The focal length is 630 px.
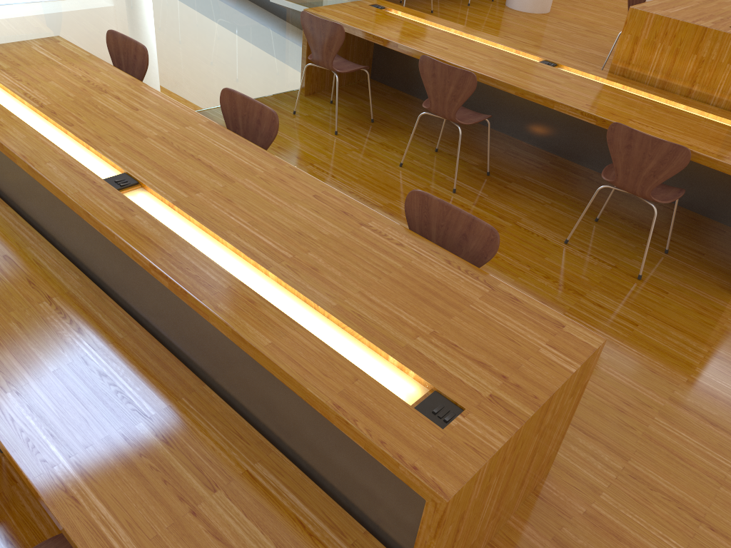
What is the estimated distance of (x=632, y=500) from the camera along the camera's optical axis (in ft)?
6.82

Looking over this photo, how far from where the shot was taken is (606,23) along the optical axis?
232 inches

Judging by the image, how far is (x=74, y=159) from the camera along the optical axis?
2.31 m

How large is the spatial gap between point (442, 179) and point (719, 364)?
1802mm

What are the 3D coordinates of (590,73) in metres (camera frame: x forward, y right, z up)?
(3.79, 1.35, 1.20)

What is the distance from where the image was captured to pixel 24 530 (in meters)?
2.11

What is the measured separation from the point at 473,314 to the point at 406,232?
0.45m

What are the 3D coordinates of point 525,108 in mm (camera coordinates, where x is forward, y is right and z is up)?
(4290, 1086, 1125)

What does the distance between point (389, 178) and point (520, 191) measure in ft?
2.58

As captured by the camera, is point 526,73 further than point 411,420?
Yes

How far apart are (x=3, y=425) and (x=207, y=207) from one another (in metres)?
0.88

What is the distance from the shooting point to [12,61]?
3031 millimetres

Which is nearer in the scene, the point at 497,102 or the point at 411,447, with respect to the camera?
the point at 411,447

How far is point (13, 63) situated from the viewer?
3012mm

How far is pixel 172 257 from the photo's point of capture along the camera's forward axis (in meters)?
1.89

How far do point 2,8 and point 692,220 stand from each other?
391 centimetres

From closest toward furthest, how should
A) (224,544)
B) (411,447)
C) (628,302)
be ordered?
(411,447)
(224,544)
(628,302)

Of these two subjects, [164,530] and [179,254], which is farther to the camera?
[179,254]

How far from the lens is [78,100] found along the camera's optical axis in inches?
108

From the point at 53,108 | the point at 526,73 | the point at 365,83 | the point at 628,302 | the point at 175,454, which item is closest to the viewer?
the point at 175,454

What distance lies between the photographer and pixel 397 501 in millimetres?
1457

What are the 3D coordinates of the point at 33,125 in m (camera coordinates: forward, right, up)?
(2.55, -1.34, 0.60)

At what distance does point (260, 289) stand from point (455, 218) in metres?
0.72
